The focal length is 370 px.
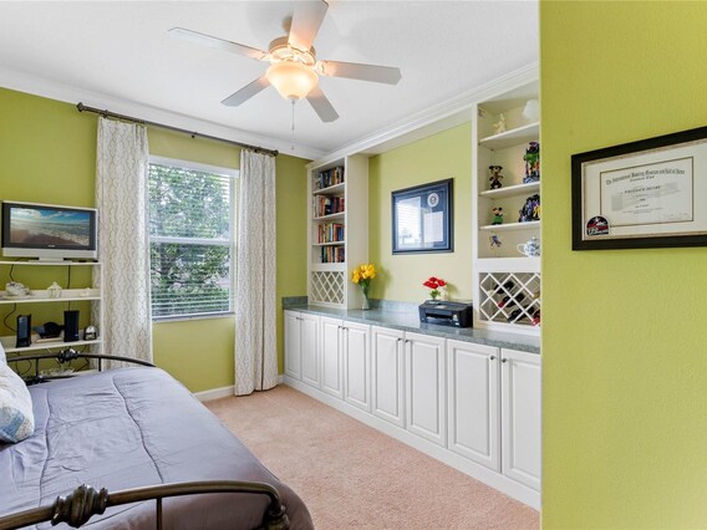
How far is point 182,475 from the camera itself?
50.0 inches

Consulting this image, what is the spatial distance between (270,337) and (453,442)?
2.32 meters

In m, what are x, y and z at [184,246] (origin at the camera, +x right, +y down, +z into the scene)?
(-1.69, -0.18, 3.79)

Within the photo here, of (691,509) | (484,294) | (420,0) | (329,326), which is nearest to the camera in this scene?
(691,509)

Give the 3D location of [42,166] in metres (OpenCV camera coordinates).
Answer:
(-2.44, -0.78, 3.02)

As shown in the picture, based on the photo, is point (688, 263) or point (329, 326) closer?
point (688, 263)

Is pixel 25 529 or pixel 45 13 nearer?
pixel 25 529

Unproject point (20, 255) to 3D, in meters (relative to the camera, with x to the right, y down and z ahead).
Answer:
(-2.34, -0.07, 2.71)

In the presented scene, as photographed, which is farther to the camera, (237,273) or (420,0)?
(237,273)

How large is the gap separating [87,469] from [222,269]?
279 cm

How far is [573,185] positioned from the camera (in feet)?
3.34

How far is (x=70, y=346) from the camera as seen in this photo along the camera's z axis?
2.87 m

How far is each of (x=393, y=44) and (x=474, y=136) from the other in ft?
3.07

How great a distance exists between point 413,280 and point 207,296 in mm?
2146

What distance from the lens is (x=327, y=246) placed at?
14.6 feet

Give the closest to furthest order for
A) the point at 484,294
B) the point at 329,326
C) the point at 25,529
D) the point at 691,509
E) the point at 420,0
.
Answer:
the point at 691,509 → the point at 25,529 → the point at 420,0 → the point at 484,294 → the point at 329,326

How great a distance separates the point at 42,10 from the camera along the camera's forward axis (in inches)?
83.3

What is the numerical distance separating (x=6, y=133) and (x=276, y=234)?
232 cm

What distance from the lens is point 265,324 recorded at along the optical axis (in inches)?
162

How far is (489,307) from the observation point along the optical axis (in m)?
2.73

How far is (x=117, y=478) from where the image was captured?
1279mm

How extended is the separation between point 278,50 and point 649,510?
2.34m

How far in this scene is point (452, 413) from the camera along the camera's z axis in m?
2.49
